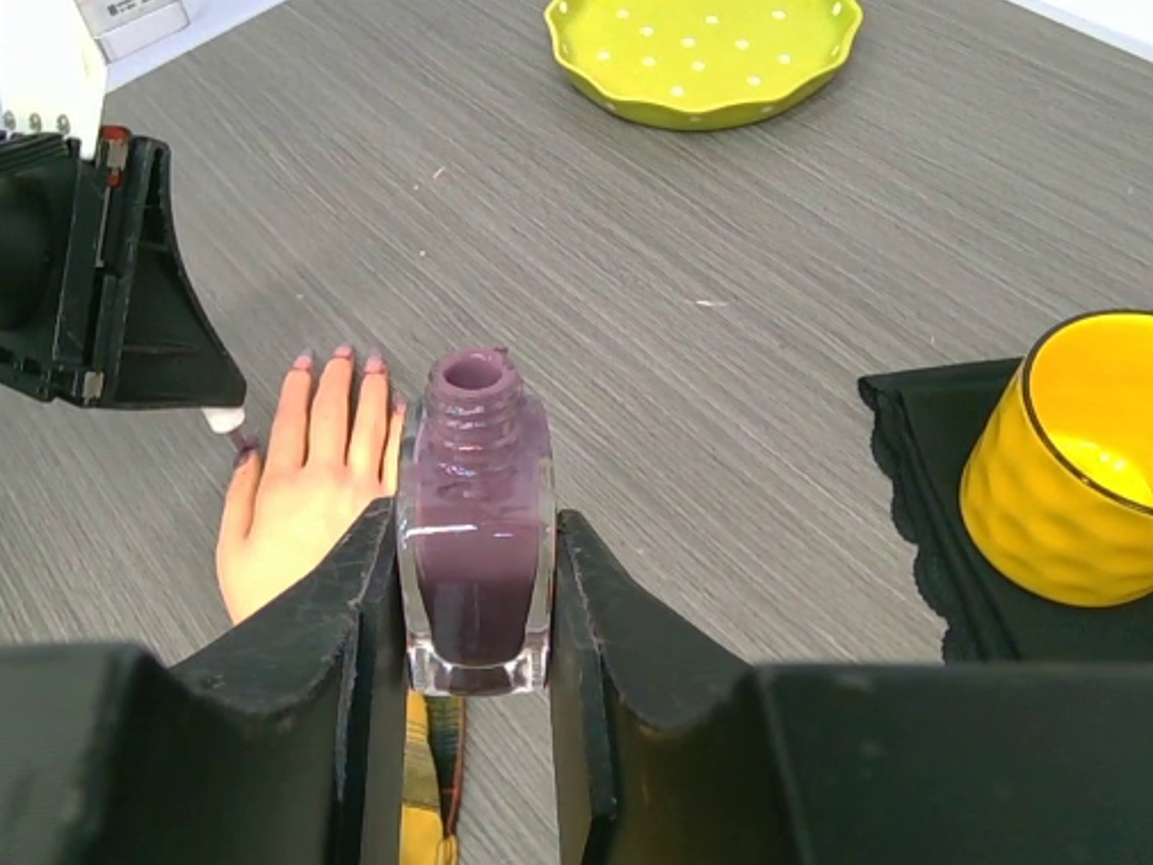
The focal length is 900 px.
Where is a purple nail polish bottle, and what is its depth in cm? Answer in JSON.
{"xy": [476, 487], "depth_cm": 11.3}
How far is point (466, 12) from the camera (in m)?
0.63
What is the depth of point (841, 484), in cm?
40.0
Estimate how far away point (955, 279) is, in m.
0.46
